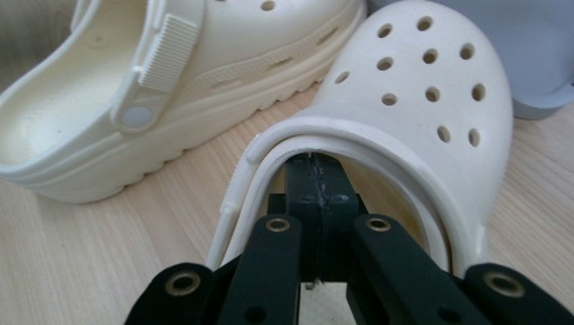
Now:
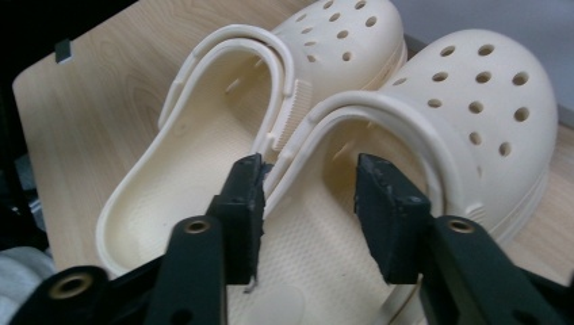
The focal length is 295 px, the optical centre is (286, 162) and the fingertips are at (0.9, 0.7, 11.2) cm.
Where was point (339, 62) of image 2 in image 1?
[256, 10]
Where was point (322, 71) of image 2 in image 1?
[231, 14]
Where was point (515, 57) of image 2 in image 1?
[456, 28]
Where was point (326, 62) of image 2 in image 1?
[239, 6]
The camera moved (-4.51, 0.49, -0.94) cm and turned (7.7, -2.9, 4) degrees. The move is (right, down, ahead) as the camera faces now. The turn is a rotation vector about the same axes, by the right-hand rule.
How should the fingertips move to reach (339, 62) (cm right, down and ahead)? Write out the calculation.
Same point in image 1: (256, 10)
Lens distortion: small
With the camera's turn undone = (256, 10) rotated by (-7.7, 2.9, -4) degrees = (264, 59)
Shift in x = 264 - 339 = -75 px
Pixels from centre = 264 - 286 = -22 px
Depth = (focal length * move right - pixels from centre * move ahead) / shift = (295 * (-4.51) - (-22) * (-0.94)) / (-75) = (-1330.45 - 20.68) / (-75) = -1351.13 / (-75) = 18.0 cm
Right of the camera = (x - centre x) * depth / focal length = (339 - 286) * 18.0 / 295 = 3.2 cm
Down from the camera = (y - centre y) * depth / focal length = (62 - 162) * 18.0 / 295 = -6.1 cm
Offset = (right, down, depth) - fingertips = (3.2, -6.1, 18.0) - (0.9, 0.7, 11.2) = (2.3, -6.8, 6.8) cm
Between the fingers? no
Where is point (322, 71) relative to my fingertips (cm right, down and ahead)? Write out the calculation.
Same point in image 1: (231, 14)
Lens distortion: small
With the camera's turn undone = (231, 14) rotated by (-7.7, 2.9, -4) degrees = (241, 65)
Shift in x = 241 - 322 = -81 px
Pixels from centre = 241 - 286 = -45 px
Depth = (focal length * move right - pixels from centre * move ahead) / shift = (295 * (-4.51) - (-45) * (-0.94)) / (-81) = (-1330.45 - 42.3) / (-81) = -1372.75 / (-81) = 16.9 cm
Right of the camera = (x - centre x) * depth / focal length = (322 - 286) * 16.9 / 295 = 2.1 cm
Down from the camera = (y - centre y) * depth / focal length = (71 - 162) * 16.9 / 295 = -5.2 cm
Offset = (right, down, depth) - fingertips = (2.1, -5.2, 16.9) - (0.9, 0.7, 11.2) = (1.2, -5.9, 5.7) cm
Between the fingers? no
